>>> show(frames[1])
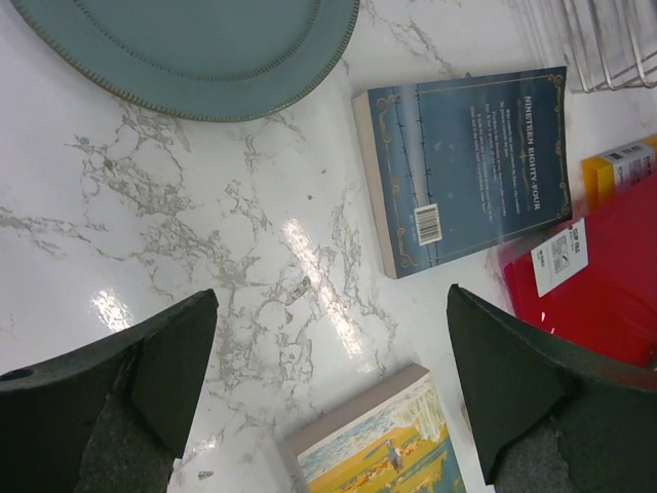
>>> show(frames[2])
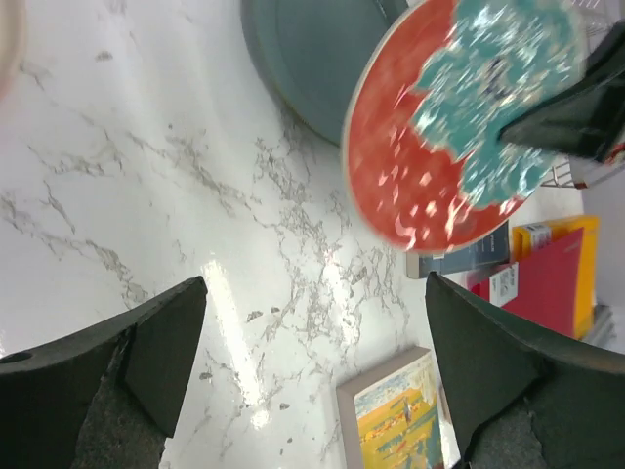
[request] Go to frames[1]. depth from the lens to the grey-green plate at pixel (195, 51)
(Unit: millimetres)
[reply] 264 mm.
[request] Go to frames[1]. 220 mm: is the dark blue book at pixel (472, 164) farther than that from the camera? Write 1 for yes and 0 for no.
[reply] 1
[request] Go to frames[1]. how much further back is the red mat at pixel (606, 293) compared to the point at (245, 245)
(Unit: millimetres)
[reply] 142 mm.
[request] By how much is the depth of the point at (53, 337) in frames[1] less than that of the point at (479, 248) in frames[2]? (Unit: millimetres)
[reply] 270 mm.
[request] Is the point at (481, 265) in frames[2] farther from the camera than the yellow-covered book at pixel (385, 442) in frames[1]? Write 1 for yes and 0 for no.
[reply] 1
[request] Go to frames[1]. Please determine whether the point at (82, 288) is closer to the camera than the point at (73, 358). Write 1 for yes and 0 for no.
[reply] 0
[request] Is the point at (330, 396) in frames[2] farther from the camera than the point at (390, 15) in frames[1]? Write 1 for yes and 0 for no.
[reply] 1
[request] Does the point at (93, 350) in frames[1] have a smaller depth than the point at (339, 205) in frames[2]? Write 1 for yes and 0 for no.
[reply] 1
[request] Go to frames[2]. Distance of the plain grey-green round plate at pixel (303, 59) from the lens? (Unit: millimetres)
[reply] 370 mm.
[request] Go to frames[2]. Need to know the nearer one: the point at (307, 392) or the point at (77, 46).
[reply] The point at (77, 46).
